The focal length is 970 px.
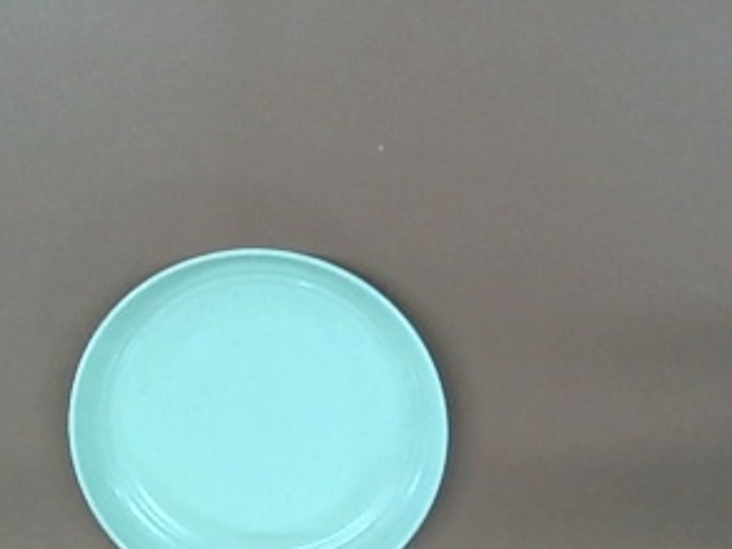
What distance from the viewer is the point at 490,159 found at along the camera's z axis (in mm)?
502

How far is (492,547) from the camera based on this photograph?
21.20 inches

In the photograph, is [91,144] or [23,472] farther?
[23,472]

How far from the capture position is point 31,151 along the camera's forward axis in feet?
1.658

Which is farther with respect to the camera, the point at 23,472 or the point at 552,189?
the point at 23,472

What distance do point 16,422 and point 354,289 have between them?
206 mm

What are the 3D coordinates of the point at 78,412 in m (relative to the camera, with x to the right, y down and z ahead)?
(-0.151, 0.073, 0.506)

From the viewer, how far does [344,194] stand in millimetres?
506

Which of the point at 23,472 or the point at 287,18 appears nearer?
the point at 287,18

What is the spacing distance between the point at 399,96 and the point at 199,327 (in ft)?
0.521

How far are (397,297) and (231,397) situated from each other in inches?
4.12

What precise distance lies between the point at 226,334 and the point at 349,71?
5.93 inches

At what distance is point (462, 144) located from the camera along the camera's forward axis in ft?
1.642

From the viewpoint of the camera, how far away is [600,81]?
0.494 meters

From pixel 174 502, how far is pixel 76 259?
143 millimetres

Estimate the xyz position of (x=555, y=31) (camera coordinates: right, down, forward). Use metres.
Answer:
(0.094, -0.120, 0.490)

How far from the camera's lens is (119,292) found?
1.698 ft

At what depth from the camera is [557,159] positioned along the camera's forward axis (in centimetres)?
50.1

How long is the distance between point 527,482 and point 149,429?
210mm

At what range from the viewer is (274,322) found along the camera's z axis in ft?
1.690

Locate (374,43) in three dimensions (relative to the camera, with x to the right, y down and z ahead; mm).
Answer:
(4, -114, 493)
